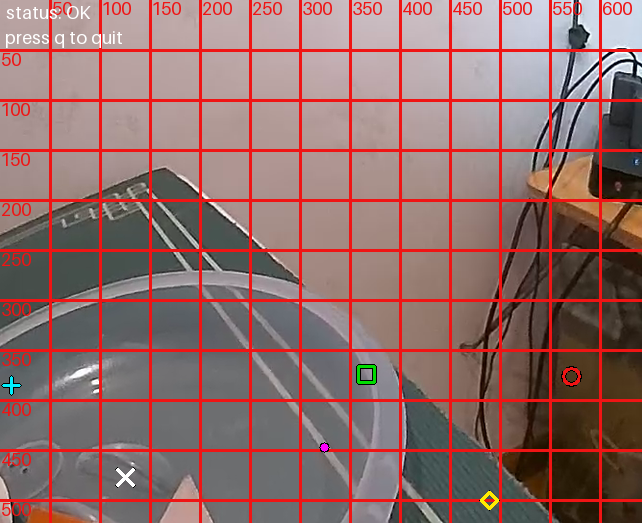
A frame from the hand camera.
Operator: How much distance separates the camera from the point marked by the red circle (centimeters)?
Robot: 74.4
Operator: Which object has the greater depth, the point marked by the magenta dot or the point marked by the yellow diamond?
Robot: point marked by the magenta dot
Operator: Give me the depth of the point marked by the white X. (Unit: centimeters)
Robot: 20.7
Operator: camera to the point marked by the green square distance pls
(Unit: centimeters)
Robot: 19.5
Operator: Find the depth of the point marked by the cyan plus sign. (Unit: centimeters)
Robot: 25.4
